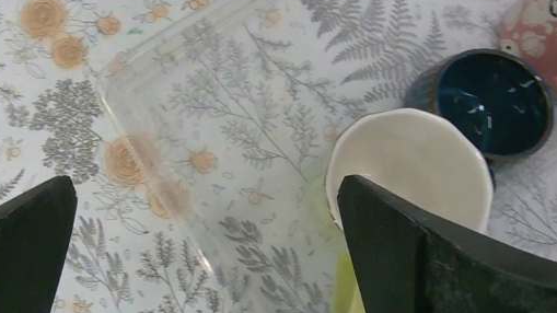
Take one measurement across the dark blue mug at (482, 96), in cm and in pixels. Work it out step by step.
Actual size ≈ 7.9 cm
Edges: (438, 64), (544, 141)
Size in the image = √((544 - 438)² + (141 - 64)²) = 131 px
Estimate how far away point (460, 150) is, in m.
0.243
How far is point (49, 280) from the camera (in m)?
0.128
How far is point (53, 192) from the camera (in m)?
0.131
